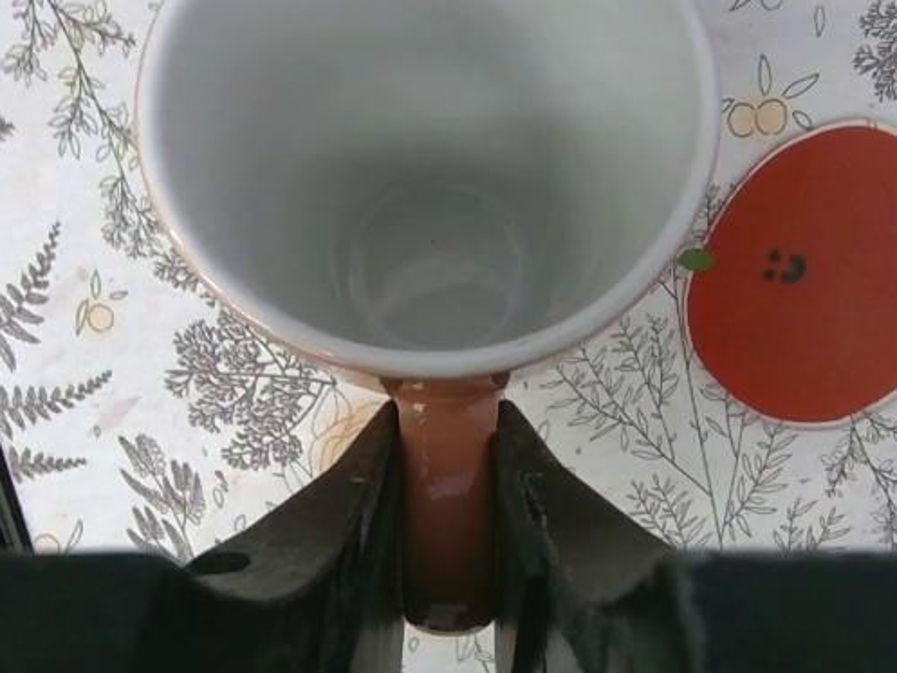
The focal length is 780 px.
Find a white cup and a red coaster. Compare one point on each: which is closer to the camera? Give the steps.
White cup: at (428, 114), depth: about 14.7 cm
Red coaster: at (823, 273), depth: about 22.2 cm
Comparison: 14.7 < 22.2
Closer to the camera: white cup
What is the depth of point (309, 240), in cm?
14.2
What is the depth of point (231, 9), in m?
0.113
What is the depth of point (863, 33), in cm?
20.9
